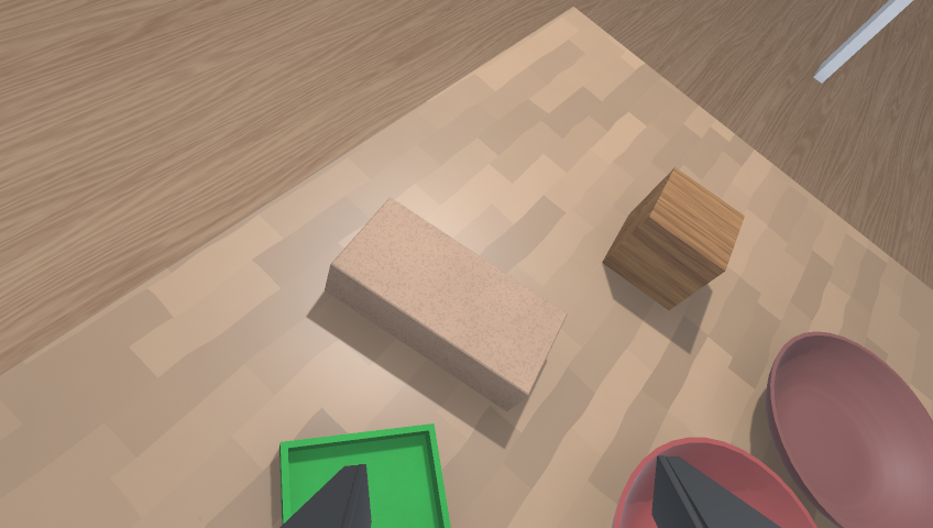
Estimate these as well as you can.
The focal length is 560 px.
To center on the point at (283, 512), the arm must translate left.
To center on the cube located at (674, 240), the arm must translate right.
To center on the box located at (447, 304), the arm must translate left.
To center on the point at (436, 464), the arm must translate left.
